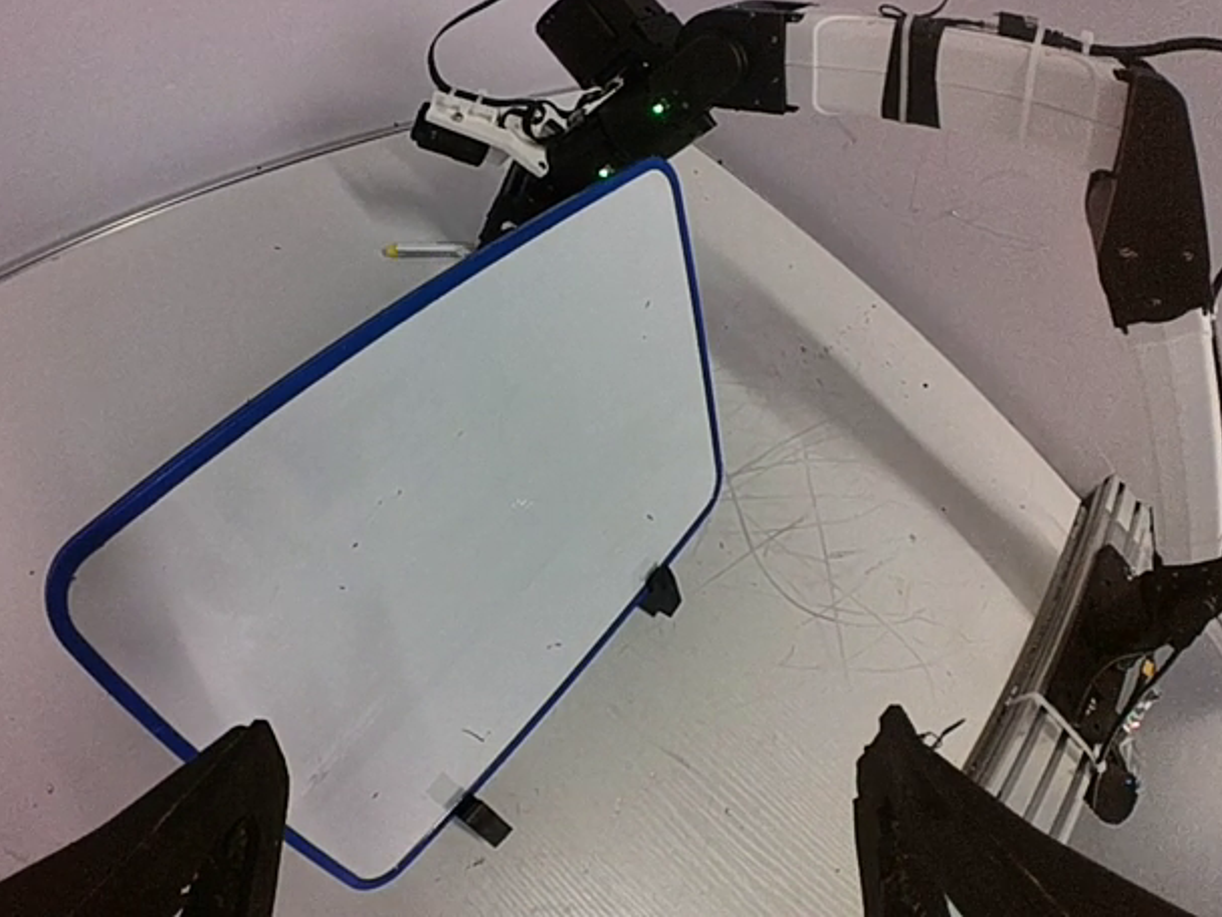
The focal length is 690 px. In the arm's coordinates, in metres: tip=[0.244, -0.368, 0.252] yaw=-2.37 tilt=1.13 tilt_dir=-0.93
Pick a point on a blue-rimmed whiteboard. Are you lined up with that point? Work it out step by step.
Blue-rimmed whiteboard: at (386, 560)
Spot straight below the gripper: (439, 838)
Error right in the image ≈ -0.036 m
Error up in the image ≈ 0.085 m
Image right, in the arm's axes = (cos(yaw), sin(yaw)) = (cos(-2.37), sin(-2.37)) = (-0.717, -0.697)
Image up, in the arm's axes = (-sin(yaw), cos(yaw)) = (0.697, -0.717)
Move = error right * image right + error up * image up = -0.036 * (-0.717, -0.697) + 0.085 * (0.697, -0.717) = (0.085, -0.036) m
Goal = tip + move = (0.244, -0.368) + (0.085, -0.036) = (0.329, -0.404) m
Distance to move = sqrt(0.085^2 + (-0.036)^2) = 0.092 m
Lined up (within 0.02 m)? 0.092 >= 0.02, so no
